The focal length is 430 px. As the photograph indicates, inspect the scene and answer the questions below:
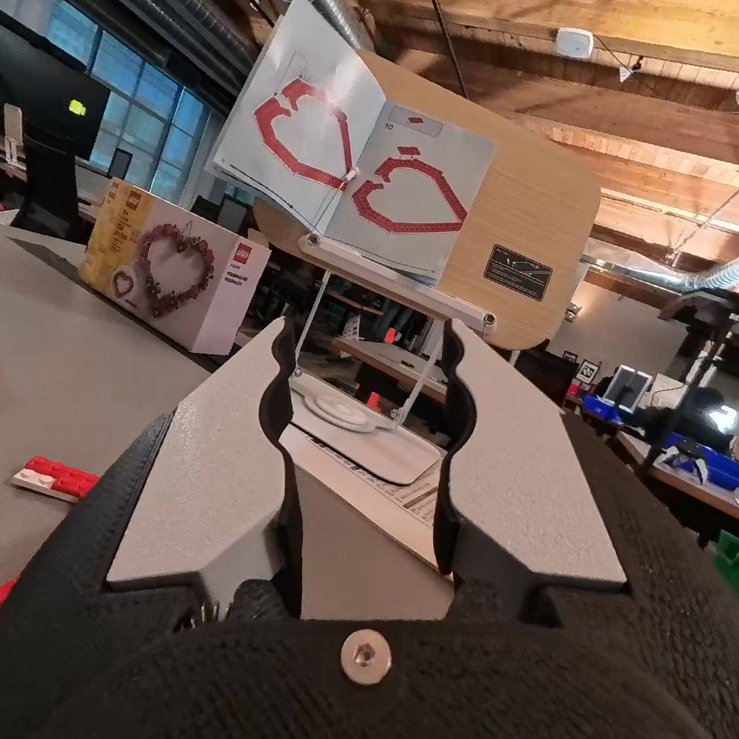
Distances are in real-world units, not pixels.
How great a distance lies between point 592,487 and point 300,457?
0.30 meters

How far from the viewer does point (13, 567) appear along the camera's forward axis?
0.17 meters

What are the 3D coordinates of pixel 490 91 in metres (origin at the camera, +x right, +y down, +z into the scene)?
(1.239, -2.850, 4.316)

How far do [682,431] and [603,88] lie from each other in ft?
10.38

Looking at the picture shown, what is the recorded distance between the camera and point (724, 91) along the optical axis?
10.998 feet

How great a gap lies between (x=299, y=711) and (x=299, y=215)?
0.40m

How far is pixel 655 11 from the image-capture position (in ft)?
8.87

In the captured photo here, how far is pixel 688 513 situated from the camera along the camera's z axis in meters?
1.41

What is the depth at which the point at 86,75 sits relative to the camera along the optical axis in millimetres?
4887

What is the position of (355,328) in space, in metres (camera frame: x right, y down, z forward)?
(-0.137, -0.437, 4.483)

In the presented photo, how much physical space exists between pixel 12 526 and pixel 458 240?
413 mm

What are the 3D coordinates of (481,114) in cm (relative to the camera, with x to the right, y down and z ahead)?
(12.2, -27.8, 45.9)

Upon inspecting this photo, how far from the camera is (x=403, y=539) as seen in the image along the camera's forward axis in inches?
11.75

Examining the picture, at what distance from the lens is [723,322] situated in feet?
4.29

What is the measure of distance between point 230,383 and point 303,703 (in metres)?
0.07

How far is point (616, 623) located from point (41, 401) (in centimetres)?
32.4

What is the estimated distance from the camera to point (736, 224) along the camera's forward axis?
14.976 ft

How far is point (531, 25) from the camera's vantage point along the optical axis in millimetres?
3016
